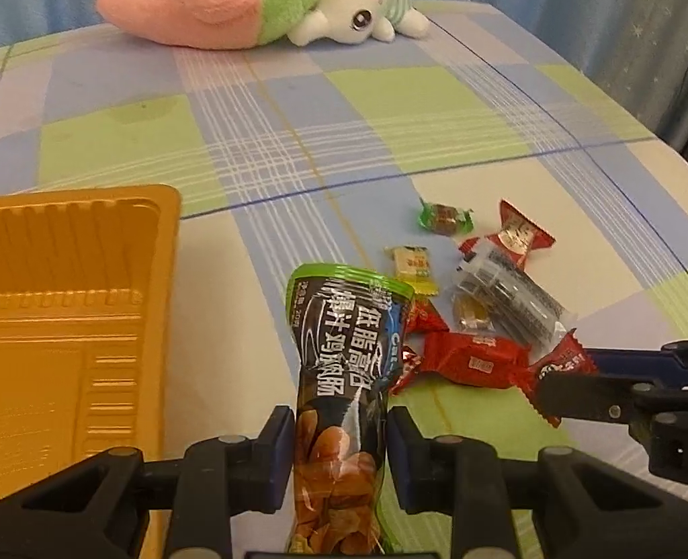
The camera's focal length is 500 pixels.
Operator: Work out whether the point at <214, 46> or the point at <50, 111> is the more distant one.
Robot: the point at <214, 46>
Operator: What's the distance from my viewpoint to the point at <58, 89>? [mm] A rough figure will do. Say it as you would aloud.
Robot: four hundred fifty millimetres
Operator: Compute the depth of the point at <189, 11> in camera coordinates. [mm] A rough figure will do. Say it as you would aloud.
Robot: four hundred fifty-three millimetres
Operator: How do the point at <67, 409> and the point at <235, 128> compare, which is closer to the camera?
Robot: the point at <67, 409>
Operator: Measure how far the point at <261, 343> and the point at <189, 11> are from each other. [mm] A rough figure will do. Say it as you would aloud.
Robot: three hundred seventy-three millimetres
Operator: How far back from the lens is the point at <261, 343>? [mm] A rough figure will do. Say it as you would aloud.
Robot: two hundred ninety-five millimetres
Operator: Judging from the image, how far is the point at <235, 128> from the point at <214, 46>? [mm] A rough figure will do. Say it as you would aloud.
Robot: one hundred fifty-three millimetres
